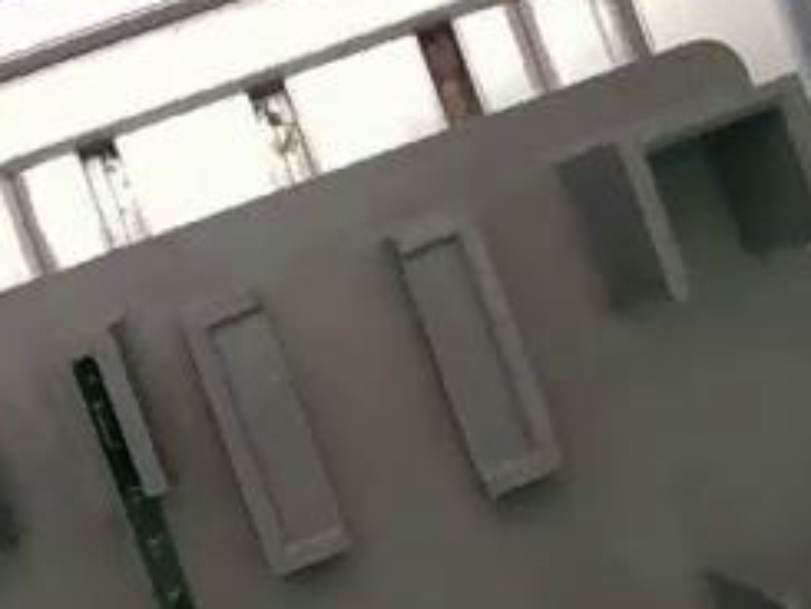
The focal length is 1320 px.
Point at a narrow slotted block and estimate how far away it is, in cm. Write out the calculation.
Position in the image: (471, 332)
Opposite edges: (429, 219), (525, 480)
Span in pixels = √((525 - 429)² + (480 - 219)²) = 278 px
Real span ≈ 5.7 cm
Depth = focal length · real span / span in pixels = 1320 · 5.7 / 278 = 27.1 cm
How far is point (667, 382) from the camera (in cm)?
28.4
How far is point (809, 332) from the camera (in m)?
0.286
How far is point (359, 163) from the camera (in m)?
0.284
